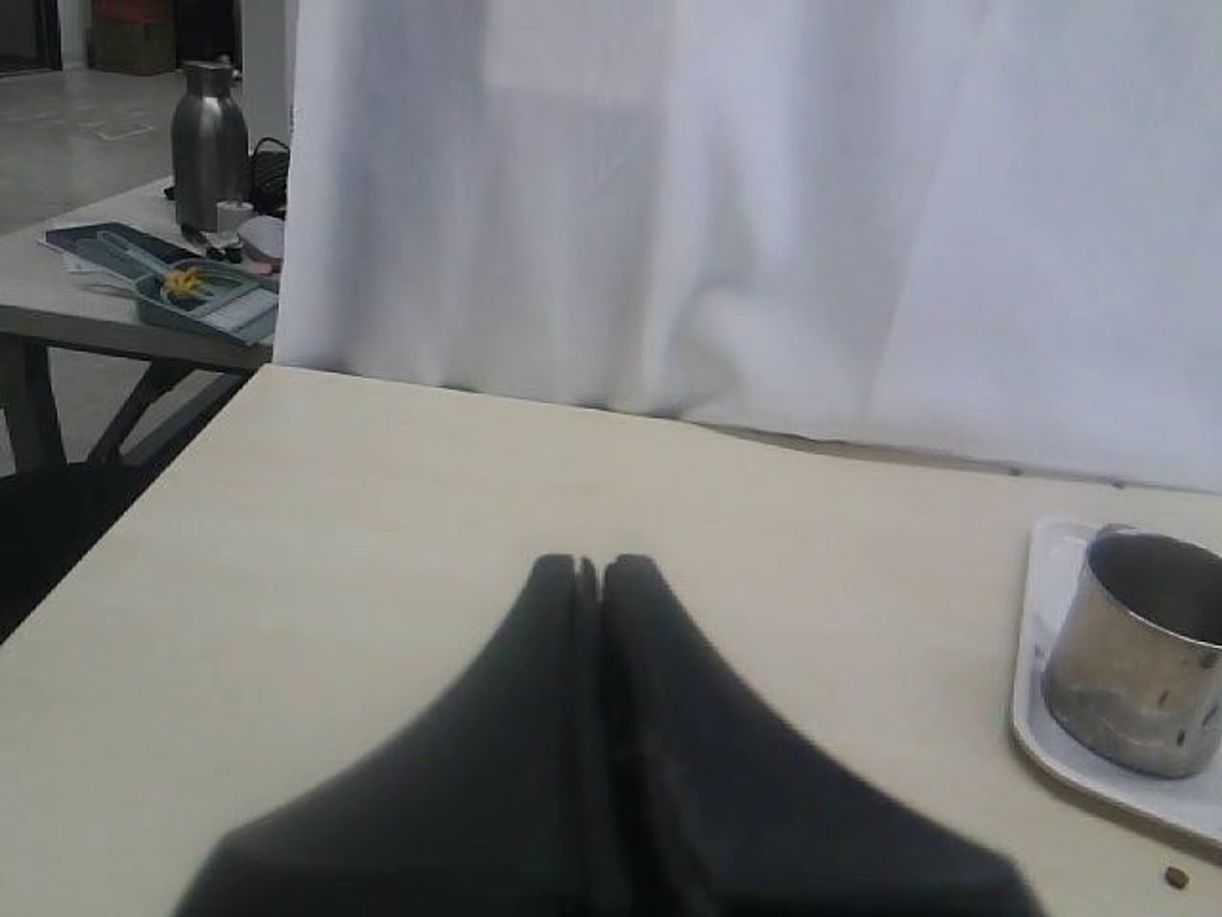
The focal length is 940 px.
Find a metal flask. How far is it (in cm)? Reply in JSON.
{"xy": [210, 142], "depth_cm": 97.7}
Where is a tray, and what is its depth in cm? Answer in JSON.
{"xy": [1186, 807], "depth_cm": 41.2}
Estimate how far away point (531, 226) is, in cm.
64.4
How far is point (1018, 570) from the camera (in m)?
0.577
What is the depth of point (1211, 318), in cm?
65.8
